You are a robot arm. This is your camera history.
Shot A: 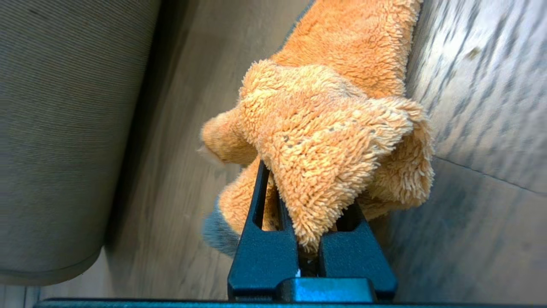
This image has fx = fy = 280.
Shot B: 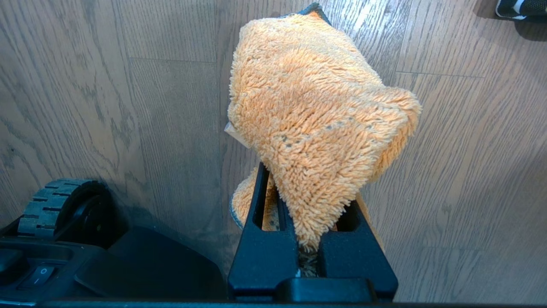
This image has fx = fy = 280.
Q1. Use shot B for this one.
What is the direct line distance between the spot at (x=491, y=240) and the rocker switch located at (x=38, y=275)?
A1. Around 69.1 cm, point to point.

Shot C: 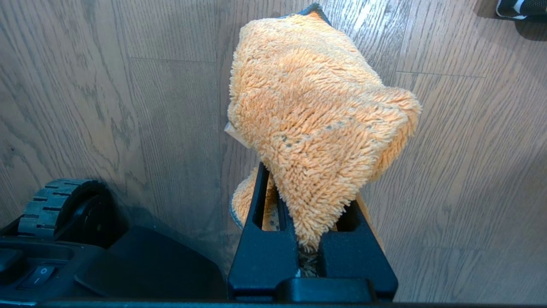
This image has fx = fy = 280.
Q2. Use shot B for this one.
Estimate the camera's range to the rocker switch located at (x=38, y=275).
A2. About 33.1 cm.

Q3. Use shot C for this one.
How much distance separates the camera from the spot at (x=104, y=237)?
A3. Looks like 47.1 cm.

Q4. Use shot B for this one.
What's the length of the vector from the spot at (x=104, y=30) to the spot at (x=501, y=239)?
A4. I'd say 72.5 cm.

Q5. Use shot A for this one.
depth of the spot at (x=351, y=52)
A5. Its depth is about 11.1 cm.

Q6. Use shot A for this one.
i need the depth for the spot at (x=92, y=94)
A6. The depth is 24.6 cm.

